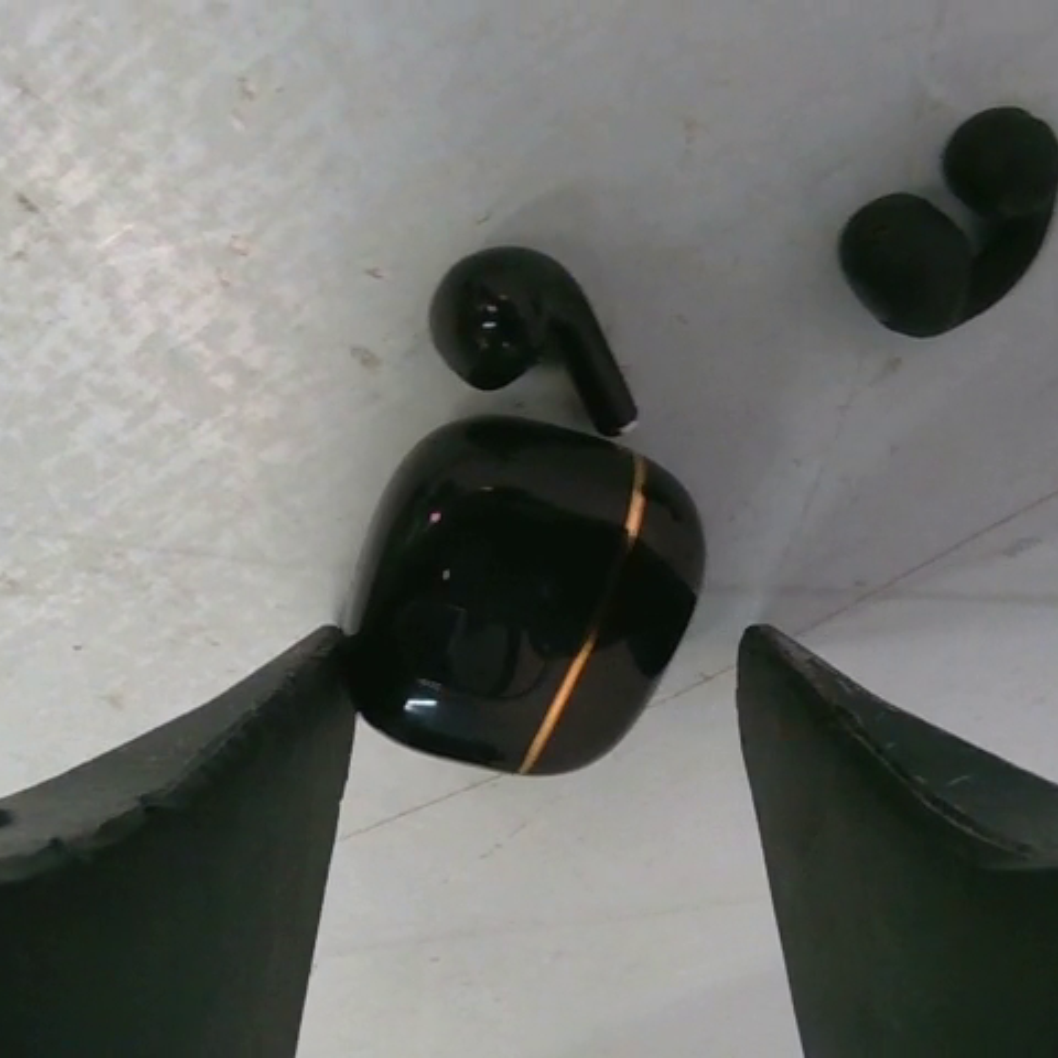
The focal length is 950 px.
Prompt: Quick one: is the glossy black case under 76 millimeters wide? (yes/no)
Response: yes

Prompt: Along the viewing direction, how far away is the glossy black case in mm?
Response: 119 millimeters

